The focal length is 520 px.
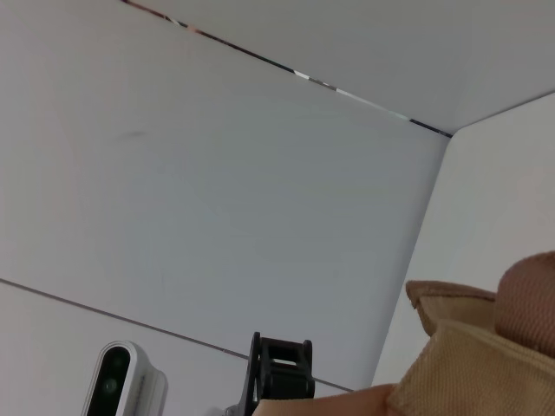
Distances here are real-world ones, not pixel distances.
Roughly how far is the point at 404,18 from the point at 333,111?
0.247 meters

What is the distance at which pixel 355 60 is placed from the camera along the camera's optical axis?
0.664 meters

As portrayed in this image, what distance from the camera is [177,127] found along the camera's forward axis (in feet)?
2.398

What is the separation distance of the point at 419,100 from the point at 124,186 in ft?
1.367

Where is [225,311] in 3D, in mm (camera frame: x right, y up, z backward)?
(-81, -142, -728)

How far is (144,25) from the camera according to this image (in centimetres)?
73.0

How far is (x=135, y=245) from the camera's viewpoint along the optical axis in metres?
0.710

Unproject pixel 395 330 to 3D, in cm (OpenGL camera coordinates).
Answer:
(15.5, -16.9, -73.5)

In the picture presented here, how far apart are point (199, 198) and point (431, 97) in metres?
0.340

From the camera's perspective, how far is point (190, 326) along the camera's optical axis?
718mm

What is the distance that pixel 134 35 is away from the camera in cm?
72.7

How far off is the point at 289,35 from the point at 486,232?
0.337 metres

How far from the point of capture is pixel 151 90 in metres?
0.727

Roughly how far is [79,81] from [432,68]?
45.6cm

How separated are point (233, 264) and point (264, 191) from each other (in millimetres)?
113

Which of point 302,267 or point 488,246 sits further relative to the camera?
point 302,267

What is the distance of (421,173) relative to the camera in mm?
797

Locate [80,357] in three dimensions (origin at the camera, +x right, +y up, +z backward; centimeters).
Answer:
(-26.3, -19.2, -68.7)

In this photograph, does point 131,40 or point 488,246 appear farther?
point 131,40

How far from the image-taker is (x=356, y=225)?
2.538 feet
